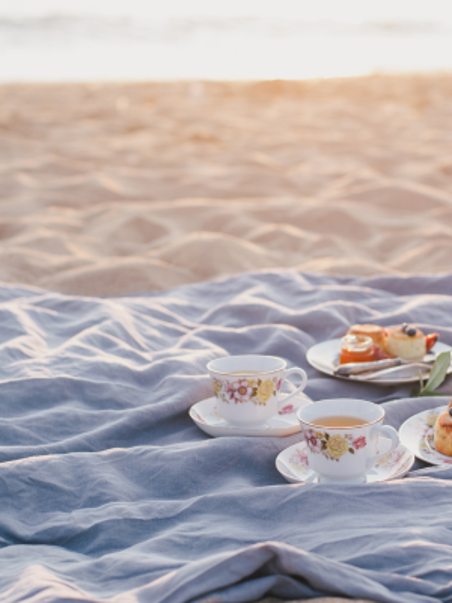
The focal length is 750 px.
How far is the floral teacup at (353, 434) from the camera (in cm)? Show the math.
Opposite edges: (304, 439), (398, 439)
True span ~ 22.8 cm
Span in pixels = 398 - 304 = 94 px
Depth = focal length * true span / span in pixels = 750 * 22.8 / 94 = 181.9 cm
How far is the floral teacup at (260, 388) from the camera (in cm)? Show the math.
Opposite edges: (210, 378), (307, 378)
True span ~ 27.5 cm
Span in pixels = 307 - 210 = 97 px
Depth = focal length * true span / span in pixels = 750 * 27.5 / 97 = 212.6 cm
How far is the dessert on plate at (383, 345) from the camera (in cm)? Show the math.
Opposite edges: (342, 344), (438, 337)
True span ~ 33.8 cm
Span in pixels = sqrt((438 - 342)**2 + (344 - 337)**2) = 96 px
Depth = focal length * true span / span in pixels = 750 * 33.8 / 96 = 264.1 cm
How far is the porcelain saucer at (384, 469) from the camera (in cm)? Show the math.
Opposite edges: (275, 460), (412, 465)
True span ~ 35.3 cm
Span in pixels = sqrt((412 - 275)**2 + (465 - 460)**2) = 137 px
Depth = focal length * true span / span in pixels = 750 * 35.3 / 137 = 193.2 cm
